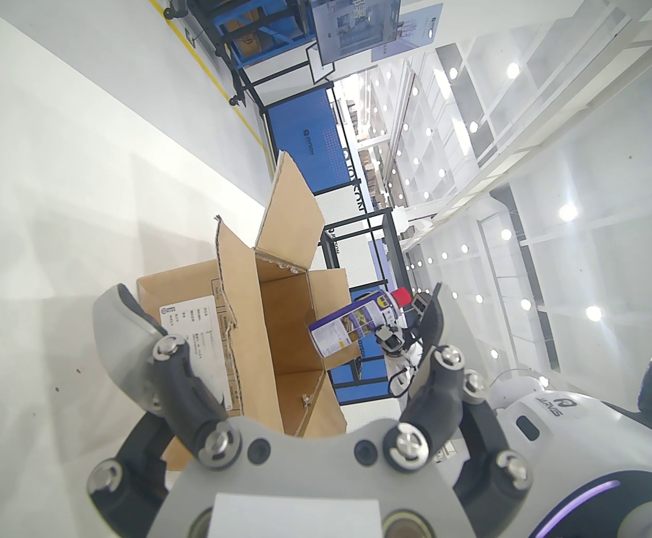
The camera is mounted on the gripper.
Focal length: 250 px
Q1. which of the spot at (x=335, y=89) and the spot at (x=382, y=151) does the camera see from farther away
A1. The spot at (x=382, y=151) sits farther back.

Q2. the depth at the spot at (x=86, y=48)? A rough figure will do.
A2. Depth: 941 mm.

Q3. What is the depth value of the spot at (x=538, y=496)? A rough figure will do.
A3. Its depth is about 339 mm.

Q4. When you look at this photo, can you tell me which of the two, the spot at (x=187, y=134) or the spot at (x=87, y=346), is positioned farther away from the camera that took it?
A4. The more distant is the spot at (x=187, y=134).

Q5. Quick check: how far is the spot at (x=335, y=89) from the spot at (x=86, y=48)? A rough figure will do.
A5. I get 3538 mm.

